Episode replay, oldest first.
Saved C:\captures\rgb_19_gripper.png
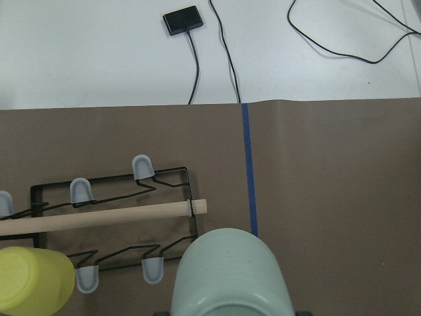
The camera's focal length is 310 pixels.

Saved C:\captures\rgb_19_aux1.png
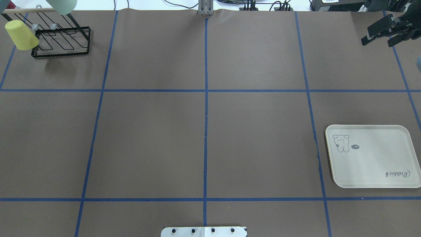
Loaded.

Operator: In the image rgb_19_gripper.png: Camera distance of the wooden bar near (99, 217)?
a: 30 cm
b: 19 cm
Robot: a
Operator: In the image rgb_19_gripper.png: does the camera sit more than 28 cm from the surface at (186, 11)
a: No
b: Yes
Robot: b
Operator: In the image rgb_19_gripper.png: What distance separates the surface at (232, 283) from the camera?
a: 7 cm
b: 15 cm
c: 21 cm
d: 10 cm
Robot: b
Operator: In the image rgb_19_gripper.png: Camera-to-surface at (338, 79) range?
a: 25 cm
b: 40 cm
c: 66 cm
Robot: c
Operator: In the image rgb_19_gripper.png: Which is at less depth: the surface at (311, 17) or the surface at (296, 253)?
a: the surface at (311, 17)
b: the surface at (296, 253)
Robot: b
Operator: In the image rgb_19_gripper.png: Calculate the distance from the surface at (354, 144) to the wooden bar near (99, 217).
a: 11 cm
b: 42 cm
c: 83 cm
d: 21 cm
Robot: b
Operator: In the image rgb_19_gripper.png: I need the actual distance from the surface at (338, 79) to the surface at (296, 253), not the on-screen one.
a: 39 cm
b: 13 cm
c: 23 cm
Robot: a
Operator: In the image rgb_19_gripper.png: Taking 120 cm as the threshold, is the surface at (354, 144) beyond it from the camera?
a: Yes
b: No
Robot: b
